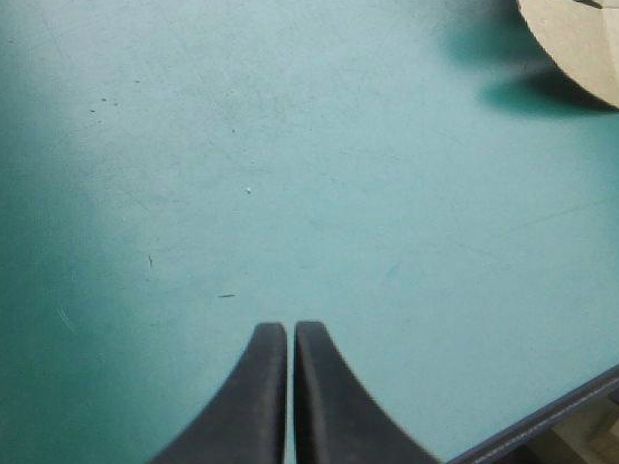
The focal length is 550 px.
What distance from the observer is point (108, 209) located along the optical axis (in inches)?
12.92

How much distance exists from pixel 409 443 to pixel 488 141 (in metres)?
0.34

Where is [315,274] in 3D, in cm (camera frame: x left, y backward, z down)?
(-0.3, -31.9, 2.4)

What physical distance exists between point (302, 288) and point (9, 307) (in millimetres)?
155

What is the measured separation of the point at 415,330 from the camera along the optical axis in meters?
0.31

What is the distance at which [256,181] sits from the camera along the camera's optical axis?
351 millimetres

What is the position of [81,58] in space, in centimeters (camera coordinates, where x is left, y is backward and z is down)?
(16.3, -39.1, -12.4)

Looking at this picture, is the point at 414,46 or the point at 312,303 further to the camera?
the point at 414,46

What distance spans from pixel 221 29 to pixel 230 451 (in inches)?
15.86

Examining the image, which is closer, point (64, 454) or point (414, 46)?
point (64, 454)

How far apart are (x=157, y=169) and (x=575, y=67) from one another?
11.71 inches

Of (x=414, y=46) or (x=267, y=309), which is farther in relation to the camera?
(x=414, y=46)

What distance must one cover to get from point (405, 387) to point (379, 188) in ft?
0.42

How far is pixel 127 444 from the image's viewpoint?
0.856 feet

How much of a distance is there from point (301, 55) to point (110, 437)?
29.2 cm

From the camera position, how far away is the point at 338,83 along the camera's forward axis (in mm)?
406

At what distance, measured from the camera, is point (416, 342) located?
303mm

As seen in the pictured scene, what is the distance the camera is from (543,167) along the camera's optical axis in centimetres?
38.0

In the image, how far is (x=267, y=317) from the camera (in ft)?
0.99

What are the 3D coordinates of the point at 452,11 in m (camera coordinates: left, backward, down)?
(-0.119, -0.465, -0.184)

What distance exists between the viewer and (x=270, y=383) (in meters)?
0.09
